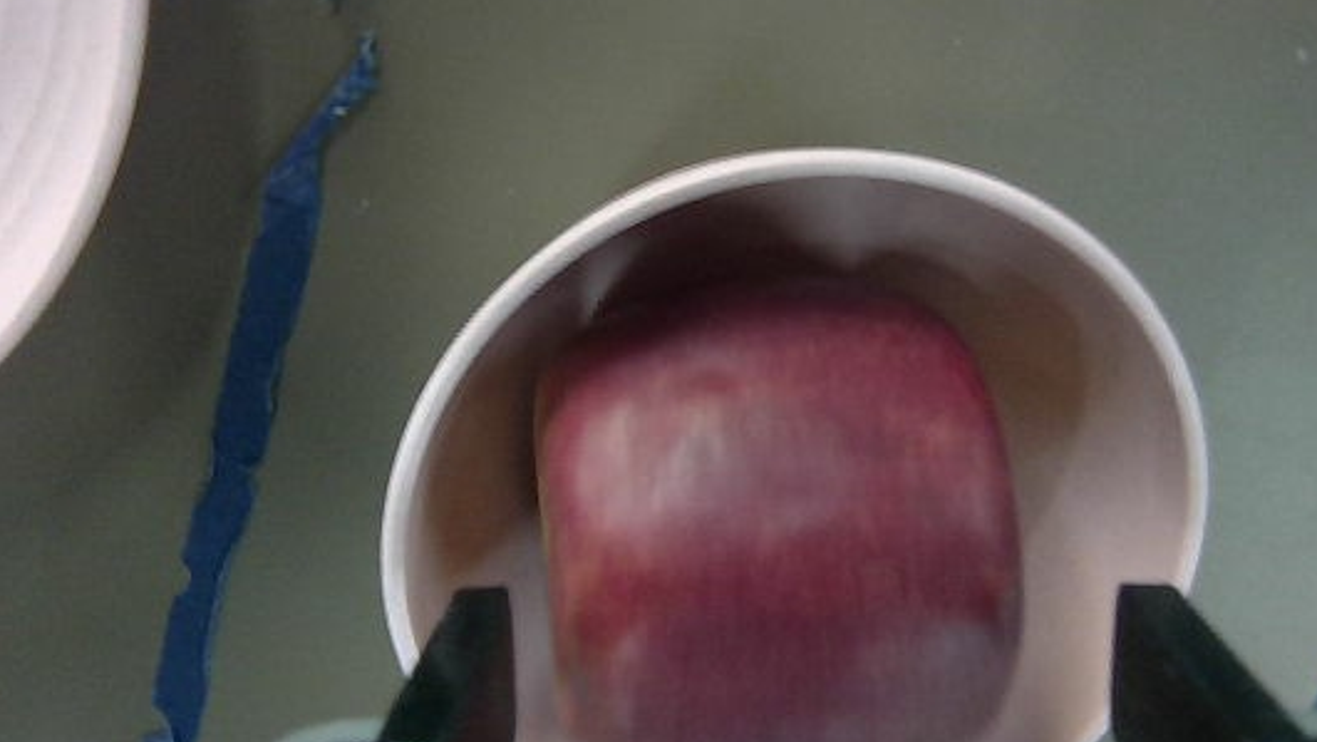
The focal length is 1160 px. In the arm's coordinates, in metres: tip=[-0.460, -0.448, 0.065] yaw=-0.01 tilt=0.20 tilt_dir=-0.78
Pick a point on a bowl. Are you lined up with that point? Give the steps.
Bowl: at (1085, 368)
Spot straight below the gripper: (810, 634)
Error right in the picture: about 0.048 m
Error up in the picture: about 0.025 m
Picture right, in the arm's axes = (cos(yaw), sin(yaw)) = (cos(-0.01), sin(-0.01)) = (1.000, -0.010)
Picture up, in the arm's axes = (-sin(yaw), cos(yaw)) = (0.010, 1.000)
Move = error right * picture right + error up * picture up = 0.048 * (1.000, -0.010) + 0.025 * (0.010, 1.000) = (0.048, 0.025) m
New position = tip + move = (-0.460, -0.448) + (0.048, 0.025) = (-0.412, -0.423) m
Length of the move = sqrt(0.048^2 + 0.025^2) = 0.054 m
Lined up (within 0.02 m)? 0.054 >= 0.02, so no
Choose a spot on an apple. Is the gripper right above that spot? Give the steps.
Apple: at (775, 495)
Spot straight below the gripper: (810, 634)
Error right in the picture: about -0.005 m
Error up in the picture: about 0.021 m
Picture right, in the arm's axes = (cos(yaw), sin(yaw)) = (cos(-0.01), sin(-0.01)) = (1.000, -0.010)
Picture up, in the arm's axes = (-sin(yaw), cos(yaw)) = (0.010, 1.000)
Move = error right * picture right + error up * picture up = -0.005 * (1.000, -0.010) + 0.021 * (0.010, 1.000) = (-0.005, 0.021) m
New position = tip + move = (-0.460, -0.448) + (-0.005, 0.021) = (-0.465, -0.427) m
Length of the move = sqrt((-0.005)^2 + 0.021^2) = 0.022 m
Lined up (within 0.02 m)? 0.022 >= 0.02, so no
